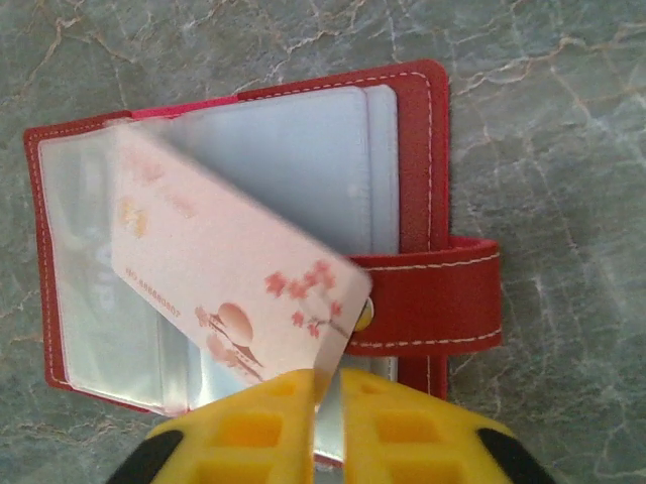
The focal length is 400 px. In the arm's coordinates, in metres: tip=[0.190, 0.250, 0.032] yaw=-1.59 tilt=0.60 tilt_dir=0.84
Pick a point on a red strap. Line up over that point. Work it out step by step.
Red strap: at (434, 296)
Where the gripper would land: (357, 362)
Error right in the picture ≈ 0.025 m
Error up in the picture ≈ 0.023 m
Picture right, in the arm's axes = (cos(yaw), sin(yaw)) = (cos(-1.59), sin(-1.59)) = (-0.019, -1.000)
Picture up, in the arm's axes = (-sin(yaw), cos(yaw)) = (1.000, -0.019)
Move = error right · picture right + error up · picture up = 0.025 · (-0.019, -1.000) + 0.023 · (1.000, -0.019) = (0.023, -0.025) m
New position = tip + move = (0.190, 0.250) + (0.023, -0.025) = (0.213, 0.225) m
Distance to move = √(0.023² + (-0.025)²) = 0.034 m
Lined up to begin with (within 0.02 m)? 0.034 ≥ 0.02, so no
